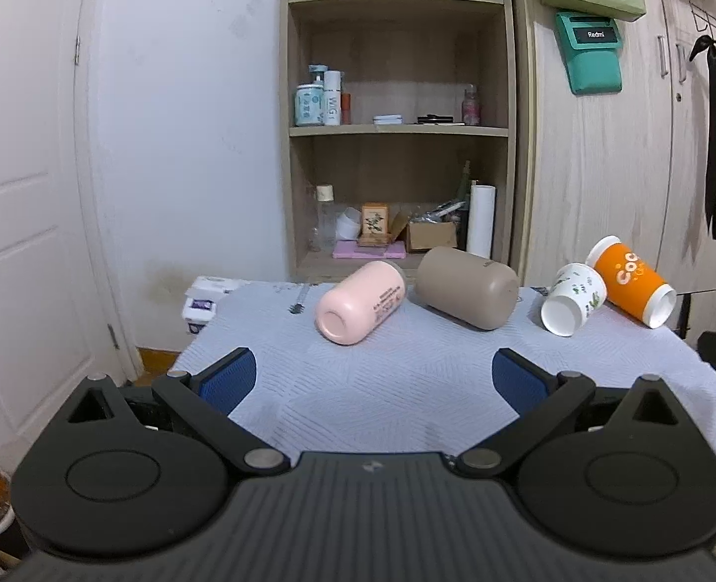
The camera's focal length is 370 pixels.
The range from the camera to pixel (128, 115) is 99.8 centimetres.
From where the picture was taken, pixel (611, 456) is about 5.2 centimetres away.
Pixel (147, 251) lies at roughly 120.6 centimetres from the camera.
Of pixel (152, 221) and pixel (592, 8), the one with the larger depth is pixel (152, 221).
The depth at pixel (315, 220) is 93.2 centimetres.
Pixel (152, 221) lies at a distance from pixel (315, 220) of about 66.7 centimetres.
